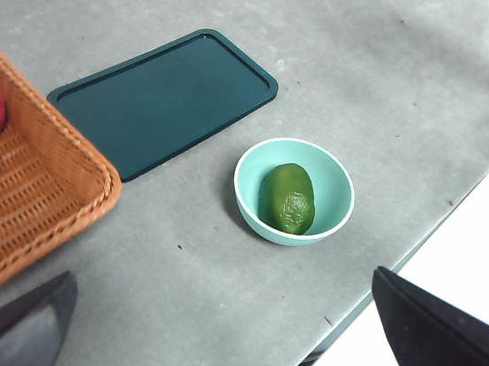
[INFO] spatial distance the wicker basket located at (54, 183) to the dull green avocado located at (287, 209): 24 centimetres
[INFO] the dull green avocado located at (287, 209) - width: 6 centimetres
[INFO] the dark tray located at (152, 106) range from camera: 51 centimetres
